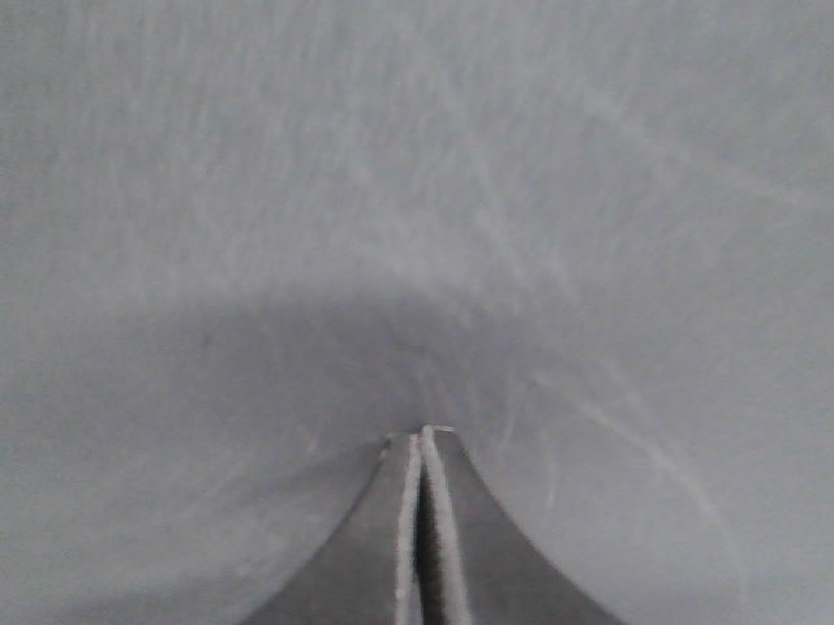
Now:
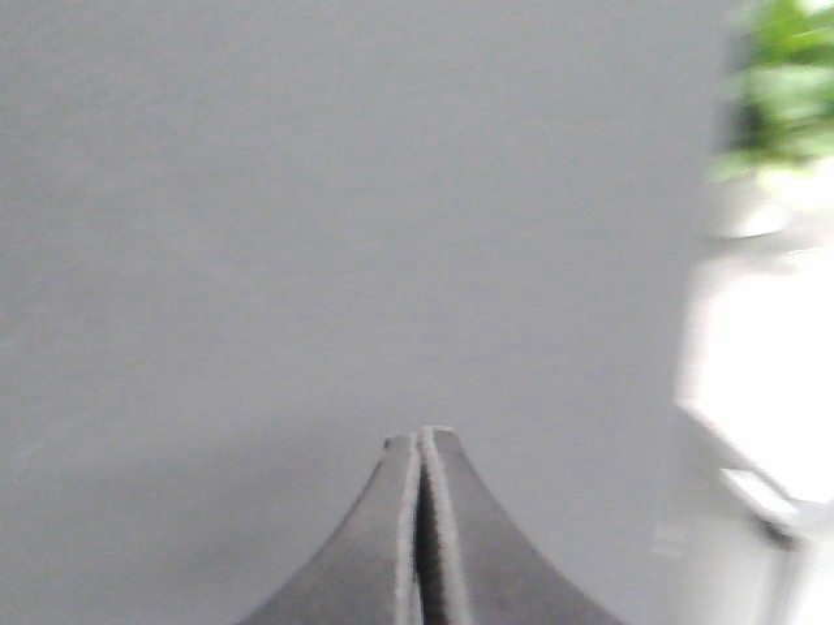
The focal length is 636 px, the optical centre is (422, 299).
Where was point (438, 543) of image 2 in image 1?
on the gripper
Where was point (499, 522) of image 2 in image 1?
on the gripper
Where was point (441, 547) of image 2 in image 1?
on the gripper
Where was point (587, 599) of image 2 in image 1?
on the gripper
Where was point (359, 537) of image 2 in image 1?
on the gripper
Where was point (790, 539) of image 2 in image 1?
out of view
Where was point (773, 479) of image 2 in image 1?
out of view
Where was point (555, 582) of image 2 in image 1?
on the gripper
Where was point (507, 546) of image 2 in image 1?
on the gripper
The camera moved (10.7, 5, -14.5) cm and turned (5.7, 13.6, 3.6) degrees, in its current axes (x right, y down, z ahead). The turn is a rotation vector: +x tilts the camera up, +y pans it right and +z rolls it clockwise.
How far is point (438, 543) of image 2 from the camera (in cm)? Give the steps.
In image 1: it moves with the camera, so can't triangulate
Estimated depth ~ 8.0 cm
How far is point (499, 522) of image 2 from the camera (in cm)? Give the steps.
In image 1: it moves with the camera, so can't triangulate
Estimated depth ~ 8.3 cm
